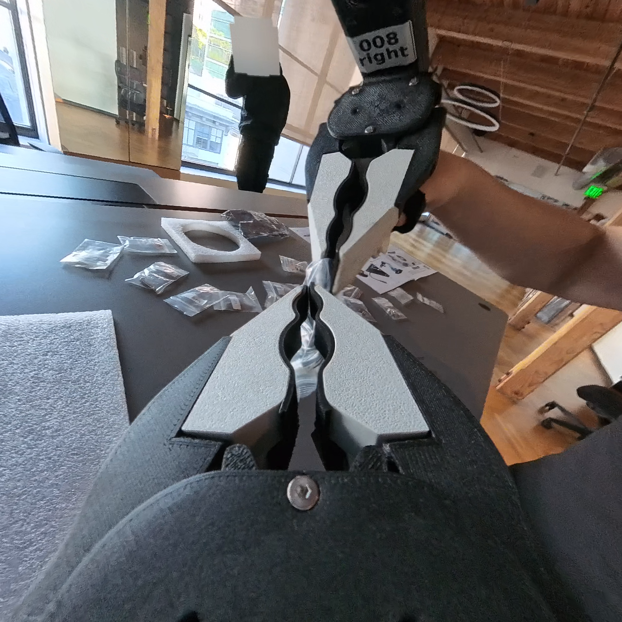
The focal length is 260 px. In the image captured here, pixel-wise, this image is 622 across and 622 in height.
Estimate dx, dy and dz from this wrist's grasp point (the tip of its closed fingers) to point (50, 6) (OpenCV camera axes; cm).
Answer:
(-166.6, -193.1, 151.6)

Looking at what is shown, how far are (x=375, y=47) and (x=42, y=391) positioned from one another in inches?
12.23

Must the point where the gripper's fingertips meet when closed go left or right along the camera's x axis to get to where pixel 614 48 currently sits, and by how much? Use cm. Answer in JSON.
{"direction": "right", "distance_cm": 349.9}

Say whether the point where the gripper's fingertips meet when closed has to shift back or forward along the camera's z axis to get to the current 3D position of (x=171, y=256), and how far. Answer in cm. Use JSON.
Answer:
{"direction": "forward", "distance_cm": 21.1}

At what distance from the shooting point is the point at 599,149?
4.973m

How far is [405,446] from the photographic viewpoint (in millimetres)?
62

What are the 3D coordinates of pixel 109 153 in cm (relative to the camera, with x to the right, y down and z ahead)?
(-177.0, -138.8, 229.8)

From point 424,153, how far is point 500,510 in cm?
17.8

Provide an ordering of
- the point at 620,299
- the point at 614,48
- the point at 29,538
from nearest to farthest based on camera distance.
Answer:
1. the point at 29,538
2. the point at 620,299
3. the point at 614,48

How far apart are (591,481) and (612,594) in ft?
0.251

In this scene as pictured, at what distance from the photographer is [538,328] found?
4.660m

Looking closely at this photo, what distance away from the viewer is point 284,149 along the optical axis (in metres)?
4.292

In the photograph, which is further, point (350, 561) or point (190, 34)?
point (190, 34)

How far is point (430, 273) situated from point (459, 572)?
0.826m

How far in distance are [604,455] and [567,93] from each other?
6328 mm

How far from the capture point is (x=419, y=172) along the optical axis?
158mm

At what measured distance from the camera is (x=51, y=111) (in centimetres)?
199.7

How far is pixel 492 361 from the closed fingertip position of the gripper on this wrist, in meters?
0.467

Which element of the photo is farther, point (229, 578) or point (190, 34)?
point (190, 34)

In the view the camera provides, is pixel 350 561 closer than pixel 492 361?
Yes

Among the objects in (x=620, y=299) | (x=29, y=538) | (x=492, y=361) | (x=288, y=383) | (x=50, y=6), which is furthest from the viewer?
(x=50, y=6)

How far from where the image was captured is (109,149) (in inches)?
89.60

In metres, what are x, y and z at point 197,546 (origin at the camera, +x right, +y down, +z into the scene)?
(-0.019, 0.039, 0.044)

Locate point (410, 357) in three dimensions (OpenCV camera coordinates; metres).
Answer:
(0.033, 0.015, 0.087)

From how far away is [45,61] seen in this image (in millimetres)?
1819

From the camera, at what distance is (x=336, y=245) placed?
17.6 centimetres

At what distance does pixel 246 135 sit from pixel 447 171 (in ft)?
6.387
